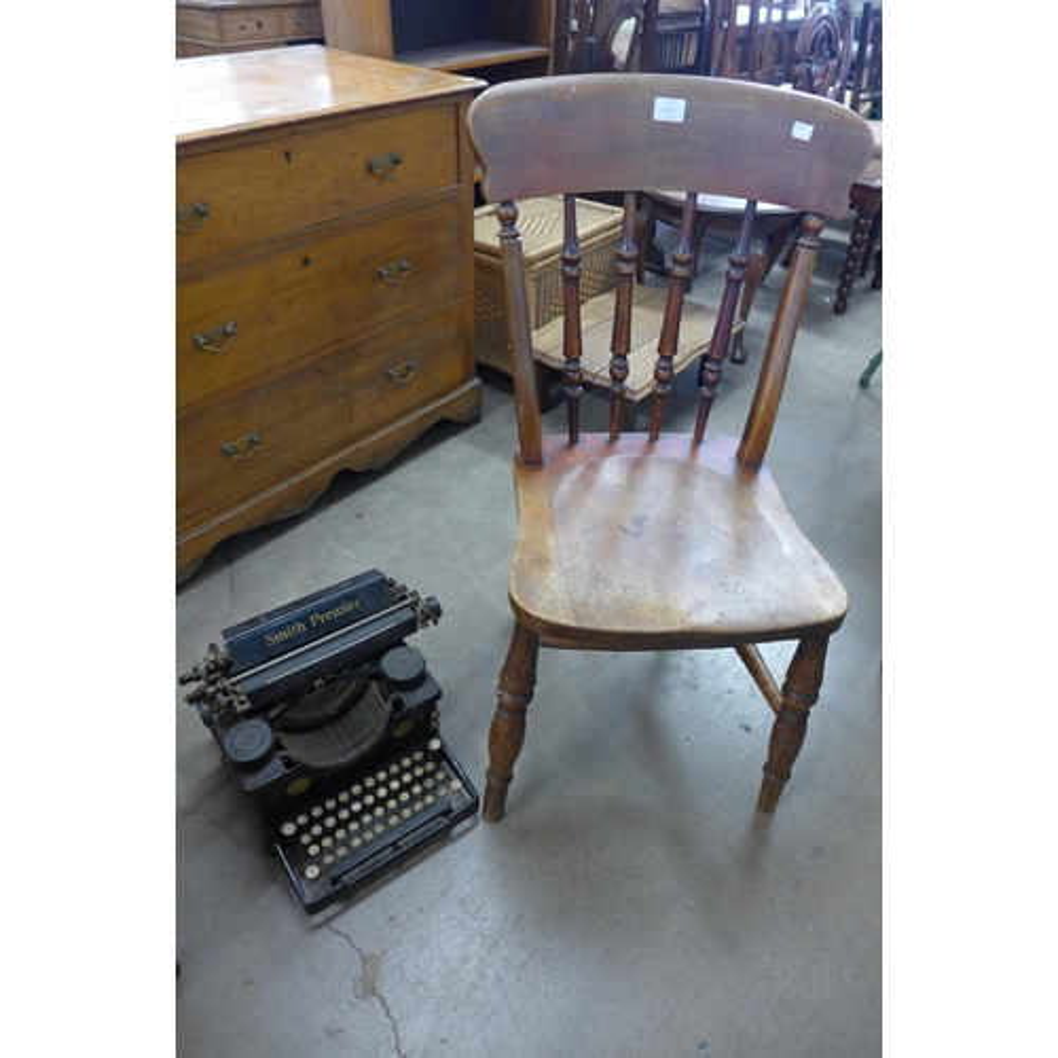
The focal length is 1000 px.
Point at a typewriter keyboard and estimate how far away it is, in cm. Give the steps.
Location: (373, 822)
Endpoints: (288, 870), (462, 771)
Size in pixels = sqrt((462 - 288)**2 + (870 - 771)**2) = 200 px
Actual size ~ 24.9 cm
Depth = focal length * actual size / size in pixels = 1000 * 24.9 / 200 = 124.5 cm
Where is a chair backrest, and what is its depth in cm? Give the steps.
Location: (633, 163)
Endpoints: (506, 324), (828, 100)
Size in pixels = sqrt((828 - 506)**2 + (324 - 100)**2) = 392 px
Actual size ~ 44.5 cm
Depth = focal length * actual size / size in pixels = 1000 * 44.5 / 392 = 113.5 cm
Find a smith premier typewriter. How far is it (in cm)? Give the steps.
Location: (337, 731)
Endpoints: (307, 599), (367, 879)
Size in pixels = sqrt((367 - 307)**2 + (879 - 599)**2) = 286 px
Actual size ~ 35.4 cm
Depth = focal length * actual size / size in pixels = 1000 * 35.4 / 286 = 123.8 cm
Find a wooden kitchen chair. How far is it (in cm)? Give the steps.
Location: (659, 487)
Endpoints: (659, 75), (760, 805)
Size in pixels = sqrt((760 - 659)**2 + (805 - 75)**2) = 737 px
Actual size ~ 83.6 cm
Depth = focal length * actual size / size in pixels = 1000 * 83.6 / 737 = 113.4 cm
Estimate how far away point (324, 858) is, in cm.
121.2
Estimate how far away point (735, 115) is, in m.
1.128
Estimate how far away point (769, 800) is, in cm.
129.3
